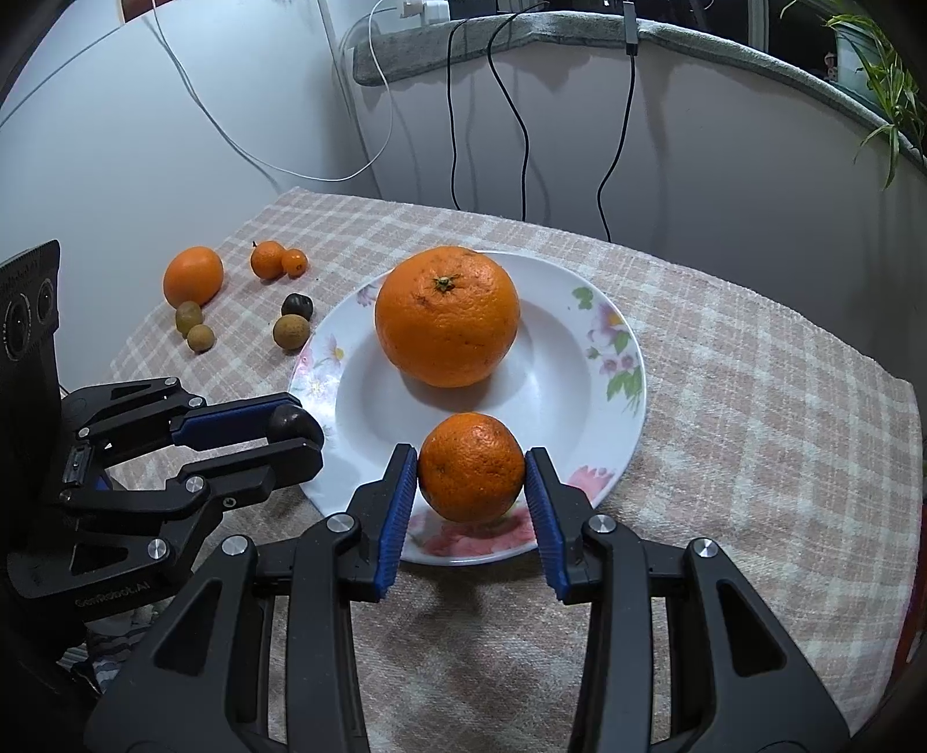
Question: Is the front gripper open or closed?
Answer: Closed around a fruit.

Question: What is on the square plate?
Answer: The plate is round; it has orange citrus fruit on it.

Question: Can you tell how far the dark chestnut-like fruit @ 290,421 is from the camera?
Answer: 12.0 cm

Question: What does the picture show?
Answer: A gripper holds an orange fruit over a floral plate with another orange on it, on a checked tablecloth with more small round fruits and a second gripper to the left.

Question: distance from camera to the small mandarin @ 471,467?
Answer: 10.5 cm

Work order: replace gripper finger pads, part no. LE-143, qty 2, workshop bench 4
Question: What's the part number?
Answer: LE-143

